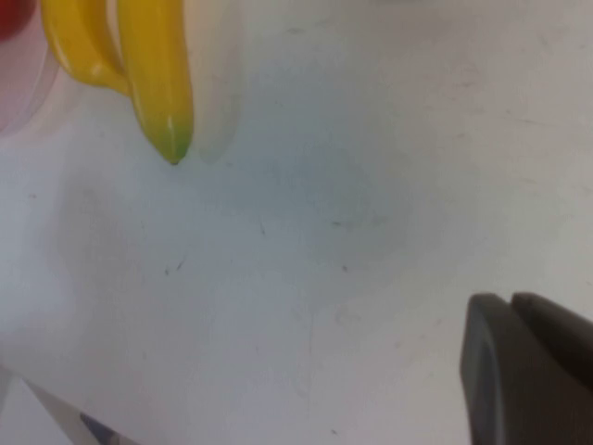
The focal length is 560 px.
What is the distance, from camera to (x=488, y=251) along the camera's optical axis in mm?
262

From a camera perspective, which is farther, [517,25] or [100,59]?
[100,59]

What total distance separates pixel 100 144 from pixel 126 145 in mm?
22

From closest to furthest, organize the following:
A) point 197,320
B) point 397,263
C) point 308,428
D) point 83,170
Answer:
point 397,263
point 308,428
point 197,320
point 83,170

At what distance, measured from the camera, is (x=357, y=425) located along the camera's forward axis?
29.9cm

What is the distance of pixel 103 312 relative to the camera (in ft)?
1.235

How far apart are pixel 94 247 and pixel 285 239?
14.5cm

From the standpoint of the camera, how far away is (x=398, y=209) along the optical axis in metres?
0.280

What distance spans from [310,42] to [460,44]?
7.8cm

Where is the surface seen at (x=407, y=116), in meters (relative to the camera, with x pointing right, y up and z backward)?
(0.058, 0.055, -0.275)

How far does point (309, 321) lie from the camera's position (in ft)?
1.007

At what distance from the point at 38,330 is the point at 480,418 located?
393mm

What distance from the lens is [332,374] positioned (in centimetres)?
30.3

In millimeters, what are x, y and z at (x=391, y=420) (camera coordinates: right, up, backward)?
(53, -99, -290)

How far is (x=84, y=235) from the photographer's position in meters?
0.380

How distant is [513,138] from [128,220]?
234 mm

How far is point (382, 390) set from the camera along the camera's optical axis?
291 mm

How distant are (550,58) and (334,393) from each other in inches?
7.69

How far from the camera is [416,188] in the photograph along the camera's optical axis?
276 mm

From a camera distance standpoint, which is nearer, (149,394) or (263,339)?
(263,339)

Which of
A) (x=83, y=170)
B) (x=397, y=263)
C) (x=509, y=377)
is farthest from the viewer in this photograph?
(x=83, y=170)

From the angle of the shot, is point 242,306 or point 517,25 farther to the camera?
point 242,306

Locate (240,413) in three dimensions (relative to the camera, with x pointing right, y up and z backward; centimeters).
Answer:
(-2.9, -10.9, -33.2)
